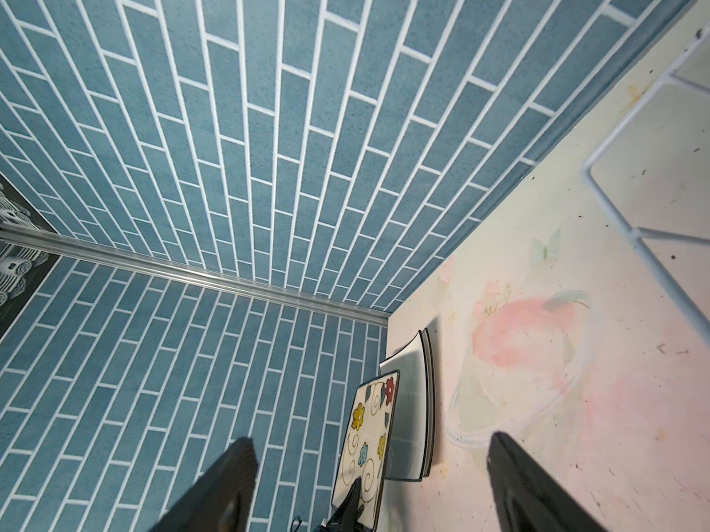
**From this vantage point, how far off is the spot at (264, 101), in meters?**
0.403 m

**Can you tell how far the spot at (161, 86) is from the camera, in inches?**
16.0 in

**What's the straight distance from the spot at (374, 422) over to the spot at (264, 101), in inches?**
19.4 in

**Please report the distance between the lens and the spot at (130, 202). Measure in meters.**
0.615 m

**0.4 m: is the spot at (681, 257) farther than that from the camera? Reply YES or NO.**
NO

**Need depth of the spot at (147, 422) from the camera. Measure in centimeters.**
64.2 cm

